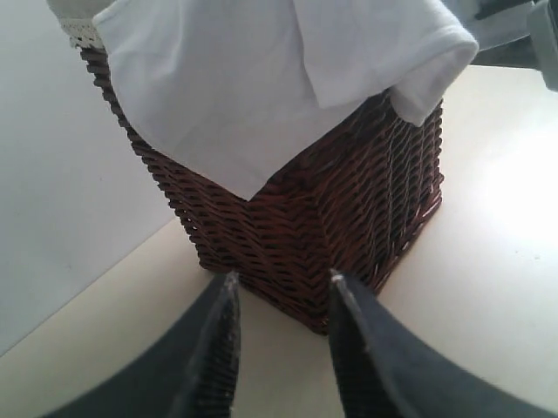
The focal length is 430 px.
The basket seen at [332, 226] to the spot at [197, 259], how far?
a: 7.9 in
b: 11.5 in
-> b
Estimate, in the real 3D scene, the distance from the shirt seen at [261, 78] to the spot at [352, 317].
a: 6.9 in
b: 1.6 in
c: 3.3 in
d: 0.8 in
-> a
closer one? the shirt seen at [261, 78] / the basket seen at [332, 226]
a: the basket
b: the shirt
-> b
From the camera, how far is the spot at [195, 135]?
a: 17.6 in
b: 9.8 in
-> b
The spot at [329, 258] is less than 20 in from camera, true?
a: No
b: Yes
-> b
Could you estimate how far the spot at [166, 311] is from the camera?
a: 39.9 in
b: 75.6 in
c: 143.5 in
d: 21.0 in
-> d
